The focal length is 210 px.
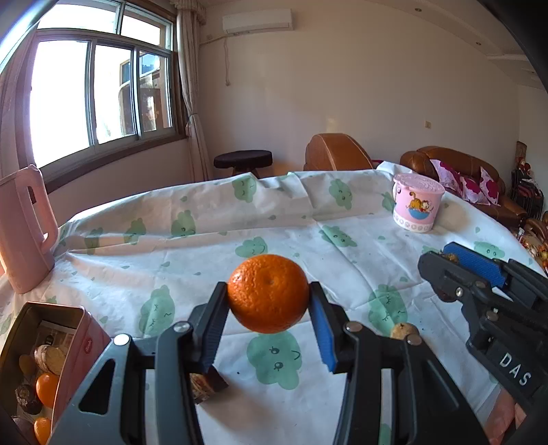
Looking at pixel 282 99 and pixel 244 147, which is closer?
pixel 282 99

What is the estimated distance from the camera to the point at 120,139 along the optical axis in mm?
1169

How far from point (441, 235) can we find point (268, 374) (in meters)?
0.367

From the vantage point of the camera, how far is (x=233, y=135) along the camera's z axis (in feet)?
7.328

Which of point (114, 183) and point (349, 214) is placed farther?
point (114, 183)

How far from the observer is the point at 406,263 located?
0.773 feet

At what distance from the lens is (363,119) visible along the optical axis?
77.16 inches

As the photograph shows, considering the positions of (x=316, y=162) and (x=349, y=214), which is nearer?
(x=349, y=214)

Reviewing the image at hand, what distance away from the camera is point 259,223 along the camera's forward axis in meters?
0.336

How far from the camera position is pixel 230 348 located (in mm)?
159

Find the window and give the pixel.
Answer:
(99, 92)

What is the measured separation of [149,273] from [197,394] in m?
0.183

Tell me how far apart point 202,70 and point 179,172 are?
4.333 feet

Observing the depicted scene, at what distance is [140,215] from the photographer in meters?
0.326

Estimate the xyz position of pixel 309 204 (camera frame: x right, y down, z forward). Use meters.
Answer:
(0.071, -0.052, 0.351)

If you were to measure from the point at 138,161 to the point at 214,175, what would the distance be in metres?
1.053

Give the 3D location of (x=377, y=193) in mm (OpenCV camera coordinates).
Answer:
(224, -84, 382)

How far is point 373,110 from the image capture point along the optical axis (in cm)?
187.6
